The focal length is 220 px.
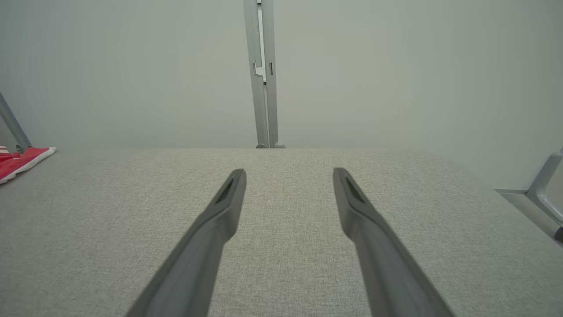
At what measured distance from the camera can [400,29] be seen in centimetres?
57.3

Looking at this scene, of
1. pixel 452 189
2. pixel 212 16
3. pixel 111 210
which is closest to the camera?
pixel 111 210

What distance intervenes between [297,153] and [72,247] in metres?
0.359

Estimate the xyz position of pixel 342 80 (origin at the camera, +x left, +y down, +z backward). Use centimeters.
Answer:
(-18.7, -23.3, -65.1)

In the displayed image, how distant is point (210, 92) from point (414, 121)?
66.4 centimetres

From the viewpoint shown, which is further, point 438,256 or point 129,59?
point 129,59

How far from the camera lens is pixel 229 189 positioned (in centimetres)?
9.1

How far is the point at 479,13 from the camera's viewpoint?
1.753 ft

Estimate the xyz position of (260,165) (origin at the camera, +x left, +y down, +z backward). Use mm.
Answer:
(36, 14, -389)

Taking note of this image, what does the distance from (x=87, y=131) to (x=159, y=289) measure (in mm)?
1042

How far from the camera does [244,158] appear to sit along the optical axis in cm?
41.9

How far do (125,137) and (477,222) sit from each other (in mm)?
1007

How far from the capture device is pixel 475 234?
251 millimetres

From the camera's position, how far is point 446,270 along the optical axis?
213 millimetres

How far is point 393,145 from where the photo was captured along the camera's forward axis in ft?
2.422

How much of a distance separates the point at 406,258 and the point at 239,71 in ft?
2.247

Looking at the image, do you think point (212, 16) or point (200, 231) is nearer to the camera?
point (200, 231)

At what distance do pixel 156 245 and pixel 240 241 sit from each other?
0.094 meters

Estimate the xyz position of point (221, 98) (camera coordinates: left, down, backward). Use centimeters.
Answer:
(19.5, -19.2, -70.5)

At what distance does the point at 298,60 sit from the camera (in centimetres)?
63.5

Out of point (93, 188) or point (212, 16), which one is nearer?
point (93, 188)

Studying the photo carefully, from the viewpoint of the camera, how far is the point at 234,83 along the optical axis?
67.9 centimetres

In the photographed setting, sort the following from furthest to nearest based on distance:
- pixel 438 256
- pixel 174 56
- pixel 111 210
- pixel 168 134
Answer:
pixel 168 134
pixel 174 56
pixel 111 210
pixel 438 256
